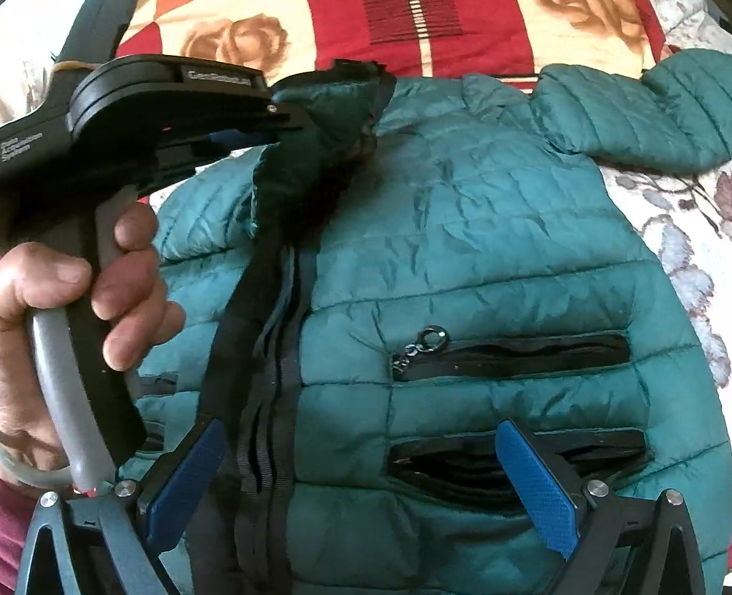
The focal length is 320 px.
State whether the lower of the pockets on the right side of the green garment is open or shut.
It is open.
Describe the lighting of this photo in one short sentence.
The scene is brightly lit, with the fabric clearly visible.
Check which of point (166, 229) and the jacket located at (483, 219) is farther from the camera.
Point (166, 229)
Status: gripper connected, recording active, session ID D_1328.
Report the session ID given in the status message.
D_1328
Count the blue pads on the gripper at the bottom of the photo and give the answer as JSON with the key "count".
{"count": 2}
